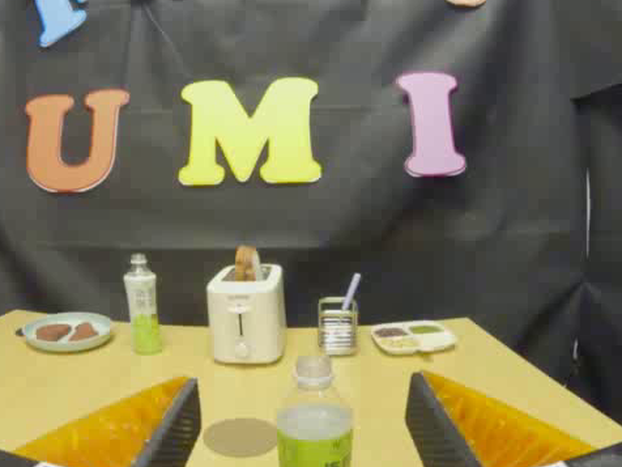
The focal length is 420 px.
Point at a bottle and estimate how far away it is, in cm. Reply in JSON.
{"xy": [314, 444], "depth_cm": 25.6}
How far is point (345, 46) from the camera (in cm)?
100.7
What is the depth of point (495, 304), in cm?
96.8
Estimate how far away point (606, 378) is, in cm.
79.9
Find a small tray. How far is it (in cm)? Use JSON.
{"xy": [413, 338], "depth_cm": 72.5}
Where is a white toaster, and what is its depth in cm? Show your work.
Pixel: (246, 317)
Opposite edges: (208, 316), (284, 313)
Span in the image = √((284 - 208)² + (316 - 313)²) = 76 px
Actual span ≈ 12.6 cm
Distance from the camera = focal length × actual span / span in the image = 420 × 12.6 / 76 = 69.6 cm
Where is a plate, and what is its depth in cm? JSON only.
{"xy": [65, 332], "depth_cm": 71.1}
